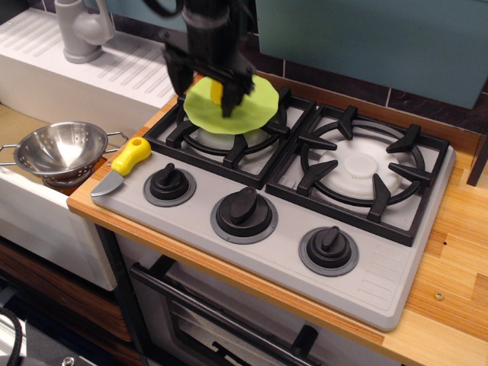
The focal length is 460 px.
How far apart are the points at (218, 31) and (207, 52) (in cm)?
3.2
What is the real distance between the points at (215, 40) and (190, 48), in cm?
3.4
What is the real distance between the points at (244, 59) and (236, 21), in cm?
3.5
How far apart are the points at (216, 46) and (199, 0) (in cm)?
4.8
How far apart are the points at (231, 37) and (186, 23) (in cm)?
5.9
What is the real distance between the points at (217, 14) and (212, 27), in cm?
1.5
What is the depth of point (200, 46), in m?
0.419
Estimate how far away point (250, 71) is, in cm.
43.2
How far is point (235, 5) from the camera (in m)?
0.387
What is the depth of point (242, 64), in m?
0.435
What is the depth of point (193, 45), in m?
0.422
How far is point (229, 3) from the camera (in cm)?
37.0
